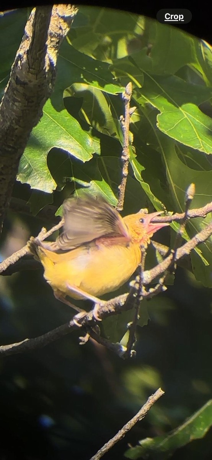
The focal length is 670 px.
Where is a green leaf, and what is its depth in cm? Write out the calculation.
Pixel: (50, 138)
Edges: (23, 182), (75, 120)
Size in pixels = sqrt((75 - 23)**2 + (182 - 120)**2) = 81 px
Physical size ~ 7.1 cm
Depth = focal length * physical size / size in pixels = 670 * 7.1 / 81 = 58.7 cm
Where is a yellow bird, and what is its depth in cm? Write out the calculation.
Pixel: (94, 248)
Edges: (46, 278), (160, 212)
Size in pixels = sqrt((160 - 46)**2 + (278 - 212)**2) = 132 px
Physical size ~ 11.5 cm
Depth = focal length * physical size / size in pixels = 670 * 11.5 / 132 = 58.4 cm
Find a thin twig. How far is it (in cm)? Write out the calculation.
Pixel: (125, 142)
Edges: (120, 209), (129, 82)
Size in pixels = sqrt((129 - 120)**2 + (209 - 82)**2) = 127 px
Physical size ~ 11.3 cm
Depth = focal length * physical size / size in pixels = 670 * 11.3 / 127 = 59.6 cm
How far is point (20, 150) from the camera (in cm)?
59.5
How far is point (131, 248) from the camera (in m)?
0.581
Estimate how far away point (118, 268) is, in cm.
58.0
